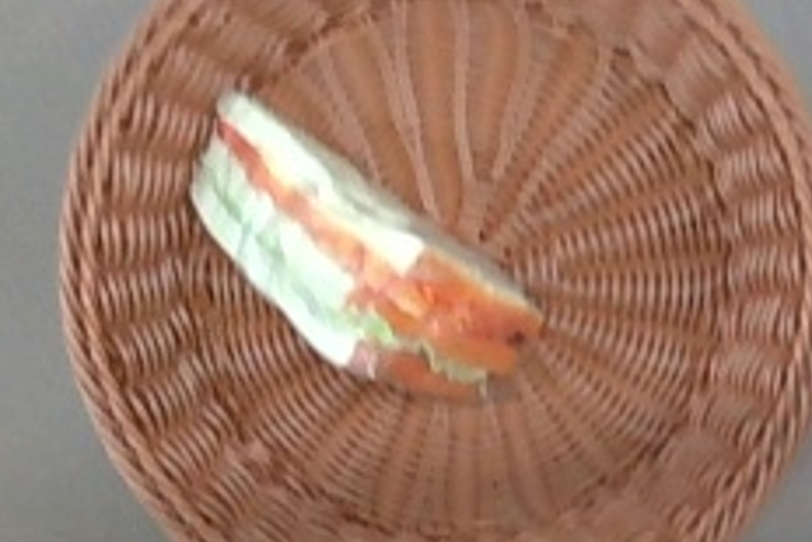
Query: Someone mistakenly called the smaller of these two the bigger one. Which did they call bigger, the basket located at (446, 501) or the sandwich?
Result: The sandwich
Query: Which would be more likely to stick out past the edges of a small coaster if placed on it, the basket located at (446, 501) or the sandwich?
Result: The basket
